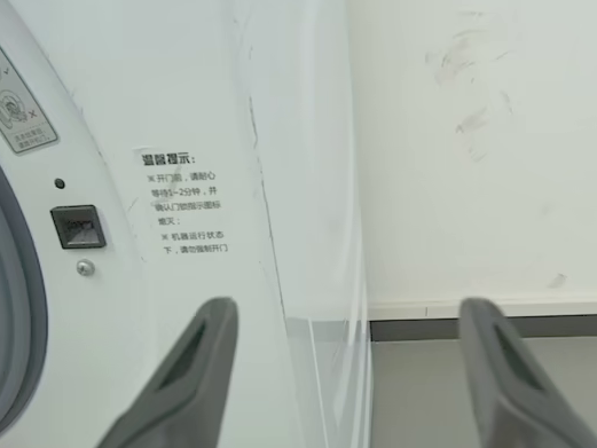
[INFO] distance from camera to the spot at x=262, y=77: 25.0 cm
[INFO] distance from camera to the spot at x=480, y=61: 79.0 cm
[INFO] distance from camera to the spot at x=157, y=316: 27.9 cm
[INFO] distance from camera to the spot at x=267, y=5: 26.5 cm
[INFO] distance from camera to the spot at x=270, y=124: 25.9 cm
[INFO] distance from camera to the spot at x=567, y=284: 87.0 cm
